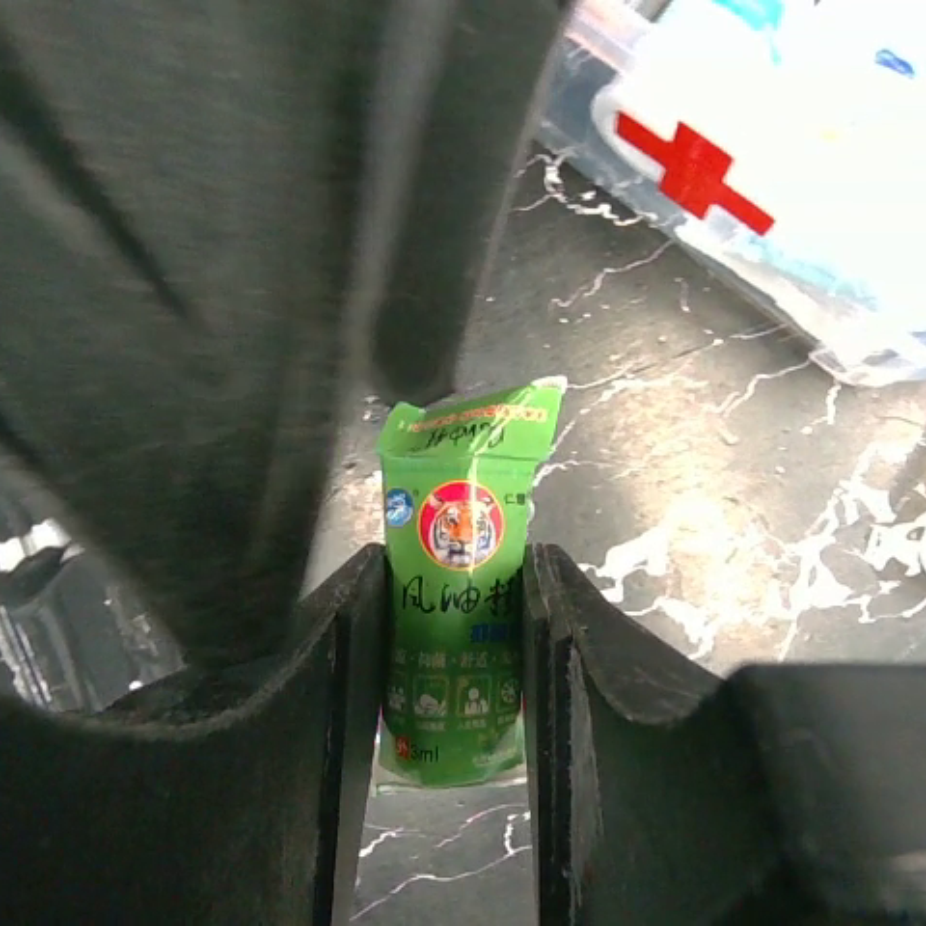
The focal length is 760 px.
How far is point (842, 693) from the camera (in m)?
0.033
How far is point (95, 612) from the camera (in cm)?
30.9
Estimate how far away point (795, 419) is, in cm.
28.7
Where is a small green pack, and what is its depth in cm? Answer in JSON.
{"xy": [460, 463], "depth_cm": 12.7}
